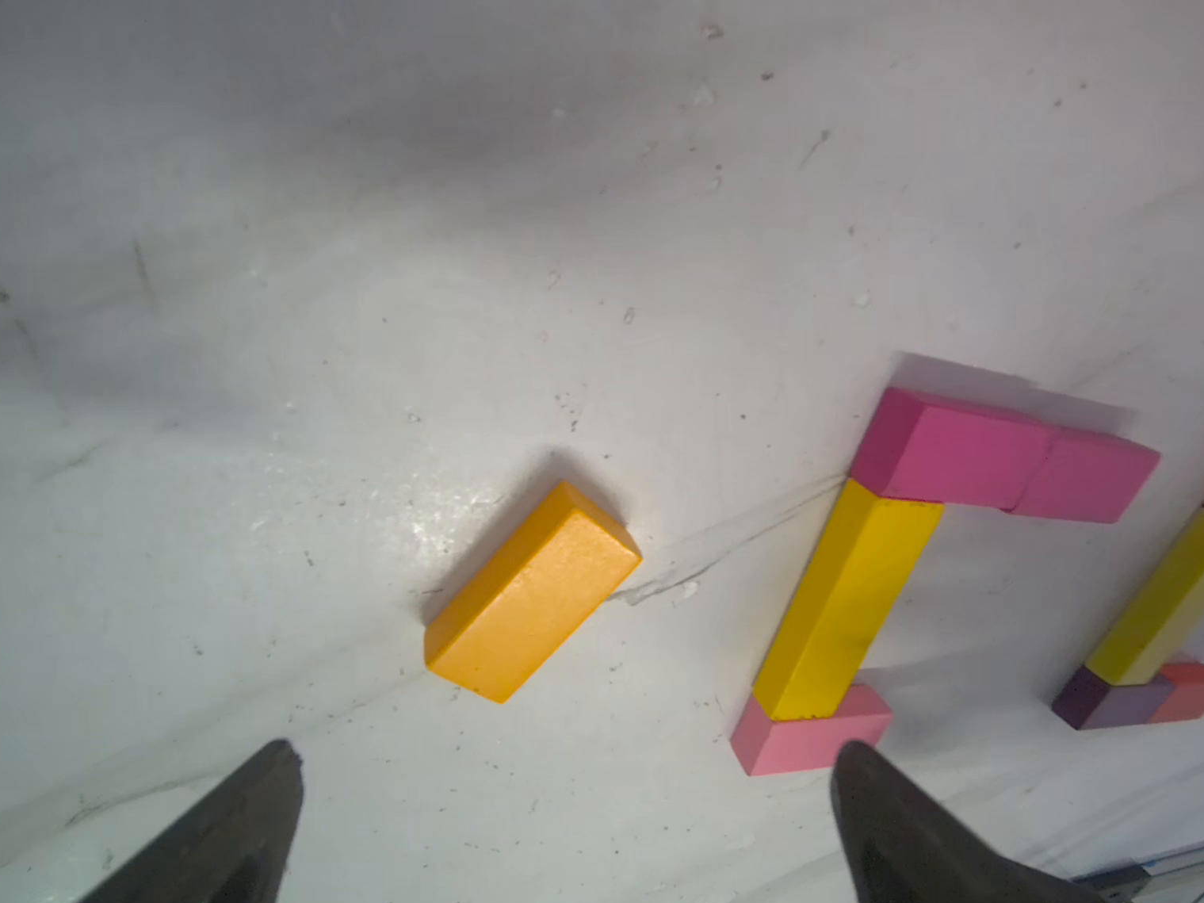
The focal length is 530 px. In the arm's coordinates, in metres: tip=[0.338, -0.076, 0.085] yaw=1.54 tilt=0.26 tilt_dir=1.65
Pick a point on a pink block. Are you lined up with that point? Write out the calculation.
Pink block: pixel (772, 744)
Where the gripper would land: (523, 589)
Gap right in the picture ≈ 0.092 m
Gap up in the picture ≈ -0.088 m
Picture right, in the arm's axes = (cos(yaw), sin(yaw)) = (cos(1.54), sin(1.54)) = (0.031, 1.000)
Picture up, in the arm's axes = (-sin(yaw), cos(yaw)) = (-1.000, 0.031)
Move = gap right × picture right + gap up × picture up = 0.092 × (0.031, 1.000) + (-0.088) × (-1.000, 0.031) = (0.091, 0.089) m
New position = tip + move = (0.338, -0.076) + (0.091, 0.089) = (0.429, 0.013) m
Length of the move = √(0.091² + 0.089²) = 0.127 m
Lined up (within 0.02 m)? 0.127 ≥ 0.02, so no
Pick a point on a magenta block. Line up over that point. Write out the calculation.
Magenta block: pixel (1084, 487)
Where the gripper would land: (523, 589)
Gap right in the picture ≈ 0.194 m
Gap up in the picture ≈ 0.003 m
Picture right, in the arm's axes = (cos(yaw), sin(yaw)) = (cos(1.54), sin(1.54)) = (0.031, 1.000)
Picture up, in the arm's axes = (-sin(yaw), cos(yaw)) = (-1.000, 0.031)
Move = gap right × picture right + gap up × picture up = 0.194 × (0.031, 1.000) + 0.003 × (-1.000, 0.031) = (0.003, 0.194) m
New position = tip + move = (0.338, -0.076) + (0.003, 0.194) = (0.341, 0.118) m
Length of the move = √(0.003² + 0.194²) = 0.194 m
Lined up already (within 0.02 m)? 0.194 ≥ 0.02, so no
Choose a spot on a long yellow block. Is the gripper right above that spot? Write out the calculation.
Long yellow block: pixel (878, 529)
Where the gripper would land: (523, 589)
Gap right in the picture ≈ 0.113 m
Gap up in the picture ≈ -0.002 m
Picture right, in the arm's axes = (cos(yaw), sin(yaw)) = (cos(1.54), sin(1.54)) = (0.031, 1.000)
Picture up, in the arm's axes = (-sin(yaw), cos(yaw)) = (-1.000, 0.031)
Move = gap right × picture right + gap up × picture up = 0.113 × (0.031, 1.000) + (-0.002) × (-1.000, 0.031) = (0.006, 0.113) m
New position = tip + move = (0.338, -0.076) + (0.006, 0.113) = (0.344, 0.037) m
Length of the move = √(0.006² + 0.113²) = 0.113 m
Lined up (within 0.02 m)? 0.113 ≥ 0.02, so no
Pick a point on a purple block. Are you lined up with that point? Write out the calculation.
Purple block: pixel (1095, 705)
Where the gripper would land: (523, 589)
Gap right in the picture ≈ 0.285 m
Gap up in the picture ≈ -0.128 m
Picture right, in the arm's axes = (cos(yaw), sin(yaw)) = (cos(1.54), sin(1.54)) = (0.031, 1.000)
Picture up, in the arm's axes = (-sin(yaw), cos(yaw)) = (-1.000, 0.031)
Move = gap right × picture right + gap up × picture up = 0.285 × (0.031, 1.000) + (-0.128) × (-1.000, 0.031) = (0.137, 0.281) m
New position = tip + move = (0.338, -0.076) + (0.137, 0.281) = (0.475, 0.205) m
Length of the move = √(0.137² + 0.281²) = 0.313 m
Lined up (within 0.02 m)? 0.313 ≥ 0.02, so no
